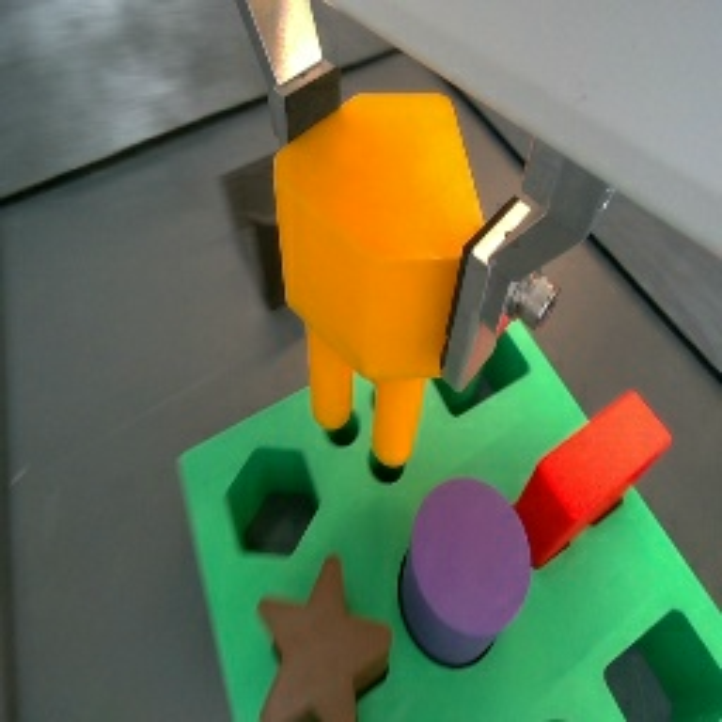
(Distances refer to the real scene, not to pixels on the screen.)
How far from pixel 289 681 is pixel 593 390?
28.0 cm

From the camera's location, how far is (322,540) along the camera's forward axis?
0.237 meters

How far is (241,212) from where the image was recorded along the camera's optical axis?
40.6cm

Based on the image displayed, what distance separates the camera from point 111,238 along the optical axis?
1.367ft

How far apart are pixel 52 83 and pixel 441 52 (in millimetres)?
508

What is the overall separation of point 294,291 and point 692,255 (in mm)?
360

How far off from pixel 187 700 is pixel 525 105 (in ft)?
0.908

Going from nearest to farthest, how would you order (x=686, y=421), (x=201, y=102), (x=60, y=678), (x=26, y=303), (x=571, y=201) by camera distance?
(x=571, y=201)
(x=60, y=678)
(x=686, y=421)
(x=26, y=303)
(x=201, y=102)

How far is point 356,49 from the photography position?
537mm

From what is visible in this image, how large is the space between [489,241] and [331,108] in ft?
0.241

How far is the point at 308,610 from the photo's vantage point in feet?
0.570

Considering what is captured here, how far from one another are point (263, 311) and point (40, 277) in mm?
209

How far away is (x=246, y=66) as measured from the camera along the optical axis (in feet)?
1.627

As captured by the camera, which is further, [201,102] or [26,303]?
[201,102]

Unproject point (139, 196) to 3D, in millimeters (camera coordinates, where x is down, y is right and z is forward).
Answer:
(-128, -215, 444)

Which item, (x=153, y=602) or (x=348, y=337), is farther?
(x=153, y=602)

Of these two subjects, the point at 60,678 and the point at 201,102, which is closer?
the point at 60,678

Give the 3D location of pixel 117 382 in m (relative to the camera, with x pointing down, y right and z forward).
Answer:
(0.011, -0.184, 0.344)

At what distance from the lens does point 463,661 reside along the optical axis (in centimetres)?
20.6

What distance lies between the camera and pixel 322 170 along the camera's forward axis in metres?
0.135

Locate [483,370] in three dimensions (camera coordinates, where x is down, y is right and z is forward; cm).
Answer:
(0.4, 10.0, 33.7)

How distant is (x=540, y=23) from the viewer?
6.2 centimetres

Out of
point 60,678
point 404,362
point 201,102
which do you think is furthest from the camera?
point 201,102
